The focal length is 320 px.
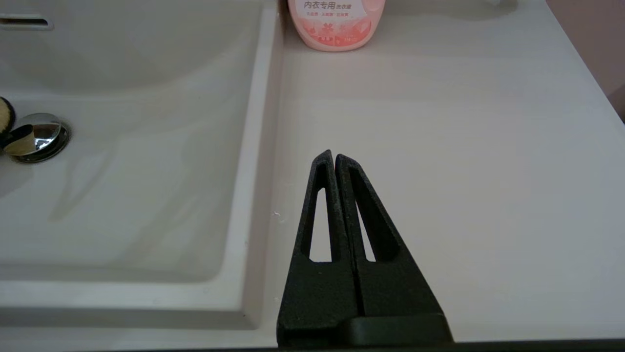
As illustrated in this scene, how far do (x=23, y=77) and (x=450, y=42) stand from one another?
56.4 centimetres

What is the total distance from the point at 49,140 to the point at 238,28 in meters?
0.27

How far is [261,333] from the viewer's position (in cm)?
23.5

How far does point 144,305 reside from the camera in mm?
194

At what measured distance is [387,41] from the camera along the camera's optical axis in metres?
0.40

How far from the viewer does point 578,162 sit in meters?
0.31

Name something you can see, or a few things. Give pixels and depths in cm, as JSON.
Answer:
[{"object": "counter", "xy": [439, 147], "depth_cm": 31.5}, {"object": "sink basin", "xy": [121, 147], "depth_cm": 38.3}]

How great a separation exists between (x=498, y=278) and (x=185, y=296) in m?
0.24

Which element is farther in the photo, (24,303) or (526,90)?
(526,90)

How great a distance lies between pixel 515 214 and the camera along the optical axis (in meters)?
0.28

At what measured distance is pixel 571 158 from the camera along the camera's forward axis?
30.8 centimetres

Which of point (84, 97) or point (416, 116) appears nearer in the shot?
point (416, 116)

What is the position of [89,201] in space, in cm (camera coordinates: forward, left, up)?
(34.7, 24.9, -2.6)

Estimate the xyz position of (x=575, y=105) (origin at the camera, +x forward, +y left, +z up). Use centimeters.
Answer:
(34.2, -29.3, 8.1)

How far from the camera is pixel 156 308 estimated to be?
0.20 meters

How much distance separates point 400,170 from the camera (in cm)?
30.2

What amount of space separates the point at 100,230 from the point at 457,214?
357 millimetres

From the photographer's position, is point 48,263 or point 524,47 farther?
point 524,47
